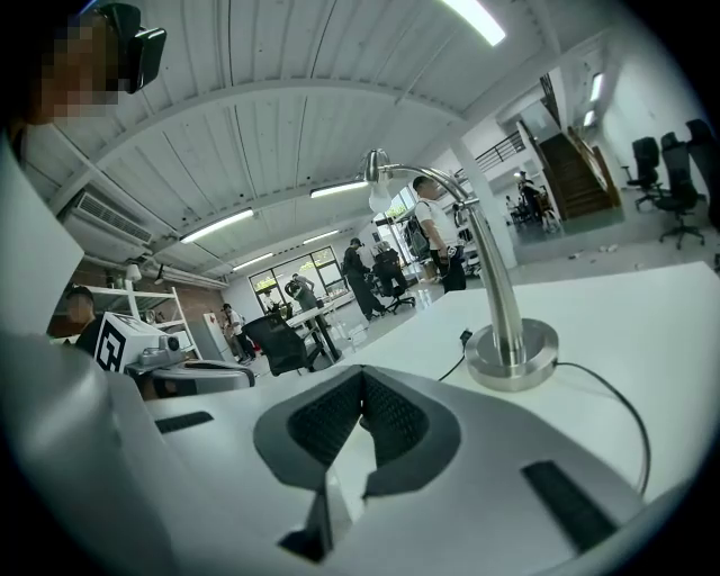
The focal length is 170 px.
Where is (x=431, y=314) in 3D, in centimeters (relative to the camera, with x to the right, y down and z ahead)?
(22.5, 10.0, 52.7)

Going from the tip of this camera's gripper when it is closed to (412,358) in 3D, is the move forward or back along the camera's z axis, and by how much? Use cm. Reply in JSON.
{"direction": "forward", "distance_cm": 24.1}

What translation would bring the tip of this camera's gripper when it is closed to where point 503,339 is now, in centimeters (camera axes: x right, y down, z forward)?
(21.1, 2.7, 9.2)

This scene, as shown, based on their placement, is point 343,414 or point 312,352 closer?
point 343,414

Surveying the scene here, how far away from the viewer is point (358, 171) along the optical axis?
3.010m

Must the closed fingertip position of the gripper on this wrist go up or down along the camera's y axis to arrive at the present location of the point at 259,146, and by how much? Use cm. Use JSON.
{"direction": "up", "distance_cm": 171.1}

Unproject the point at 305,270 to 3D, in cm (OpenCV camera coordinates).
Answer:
(-151.7, -35.1, 438.8)

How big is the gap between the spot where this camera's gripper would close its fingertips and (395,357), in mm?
312

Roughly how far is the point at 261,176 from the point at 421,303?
3.342 meters

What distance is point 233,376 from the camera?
0.410ft

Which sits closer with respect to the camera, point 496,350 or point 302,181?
point 496,350

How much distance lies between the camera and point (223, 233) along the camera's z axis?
2.753 metres

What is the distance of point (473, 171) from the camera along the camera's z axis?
2.313 m

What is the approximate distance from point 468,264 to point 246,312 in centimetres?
532.2

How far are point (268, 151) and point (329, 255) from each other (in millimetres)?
3004

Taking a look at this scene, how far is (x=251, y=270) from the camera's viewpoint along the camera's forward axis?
4092 mm

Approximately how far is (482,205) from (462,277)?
1.878 m

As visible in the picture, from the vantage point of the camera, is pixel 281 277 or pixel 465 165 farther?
pixel 281 277

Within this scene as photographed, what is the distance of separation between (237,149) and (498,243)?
403.5 centimetres

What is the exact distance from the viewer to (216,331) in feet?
9.192

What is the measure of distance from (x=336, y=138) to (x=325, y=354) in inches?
122.96

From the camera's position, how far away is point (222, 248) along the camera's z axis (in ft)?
10.494

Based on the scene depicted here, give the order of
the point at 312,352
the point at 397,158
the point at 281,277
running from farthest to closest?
the point at 281,277, the point at 397,158, the point at 312,352

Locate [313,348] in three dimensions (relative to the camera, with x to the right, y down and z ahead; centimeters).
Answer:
(-50.9, 67.0, 166.5)

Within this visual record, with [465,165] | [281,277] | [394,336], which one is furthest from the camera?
[281,277]

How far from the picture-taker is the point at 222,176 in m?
1.619

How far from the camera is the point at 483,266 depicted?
204mm
